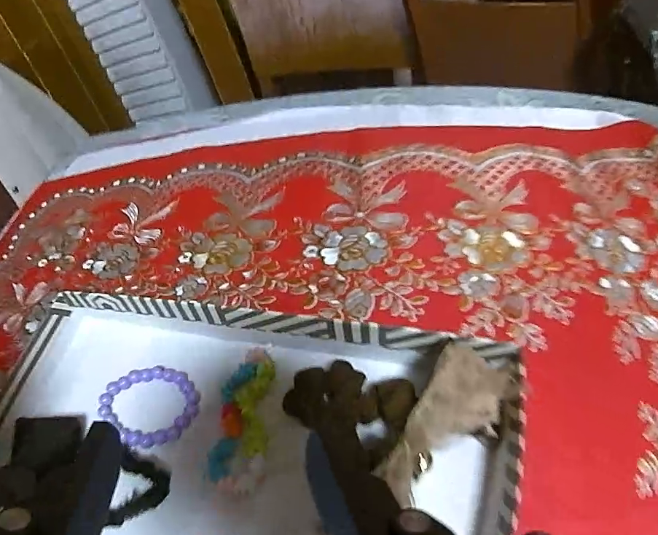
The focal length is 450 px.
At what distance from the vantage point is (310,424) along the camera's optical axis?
235 millimetres

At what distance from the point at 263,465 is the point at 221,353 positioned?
0.279 feet

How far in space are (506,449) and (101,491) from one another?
18.9 cm

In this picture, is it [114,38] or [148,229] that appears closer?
[148,229]

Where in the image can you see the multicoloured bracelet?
(240, 430)

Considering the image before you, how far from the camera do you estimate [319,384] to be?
244 mm

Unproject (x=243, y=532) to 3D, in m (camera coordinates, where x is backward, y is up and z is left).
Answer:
(-0.205, -0.140, 0.039)

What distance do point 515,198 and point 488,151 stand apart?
0.230 feet

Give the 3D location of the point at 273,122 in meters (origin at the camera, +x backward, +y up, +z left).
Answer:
(-0.488, 0.166, 0.056)

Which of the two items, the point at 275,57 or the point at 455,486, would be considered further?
the point at 275,57

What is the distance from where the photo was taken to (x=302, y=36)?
840 mm

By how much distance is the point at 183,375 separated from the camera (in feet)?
0.89

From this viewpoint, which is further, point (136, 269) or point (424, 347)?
point (136, 269)

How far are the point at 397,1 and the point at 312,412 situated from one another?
791 mm

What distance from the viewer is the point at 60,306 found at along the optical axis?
11.92 inches

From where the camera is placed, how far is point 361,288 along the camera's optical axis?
0.31 m

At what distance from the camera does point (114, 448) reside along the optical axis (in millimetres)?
102

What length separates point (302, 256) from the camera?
341 millimetres
